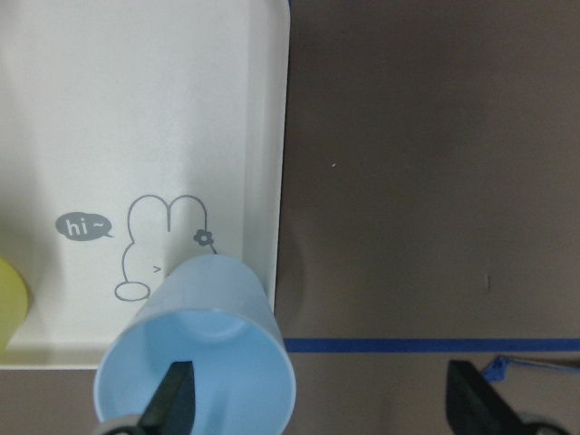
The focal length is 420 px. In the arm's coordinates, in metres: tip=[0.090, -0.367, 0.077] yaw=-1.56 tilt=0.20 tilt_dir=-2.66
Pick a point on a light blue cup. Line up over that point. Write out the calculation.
Light blue cup: pixel (208, 335)
Spot straight below the gripper: (301, 280)
Gap right in the image ≈ -0.053 m
Gap up in the image ≈ -0.026 m
Image right, in the arm's axes = (cos(yaw), sin(yaw)) = (cos(-1.56), sin(-1.56)) = (0.011, -1.000)
Image up, in the arm's axes = (-sin(yaw), cos(yaw)) = (1.000, 0.011)
Move = gap right * image right + gap up * image up = -0.053 * (0.011, -1.000) + (-0.026) * (1.000, 0.011) = (-0.027, 0.053) m
Target = tip + move = (0.090, -0.367) + (-0.027, 0.053) = (0.063, -0.314) m
Length of the move = sqrt((-0.027)^2 + 0.053^2) = 0.059 m
Lined up before the move (within 0.02 m)? 0.059 >= 0.02, so no
